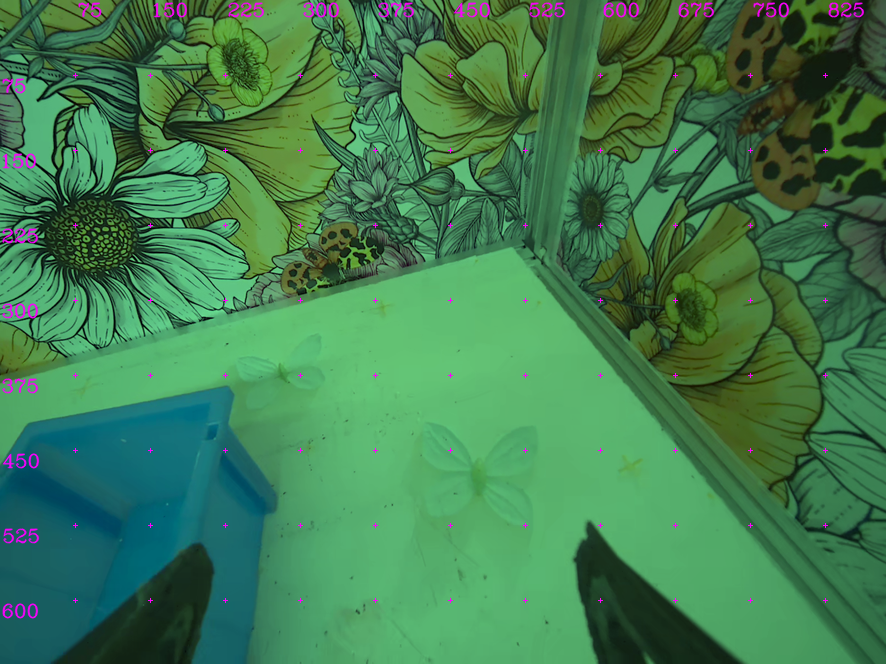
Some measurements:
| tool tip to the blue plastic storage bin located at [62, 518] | 31 cm |
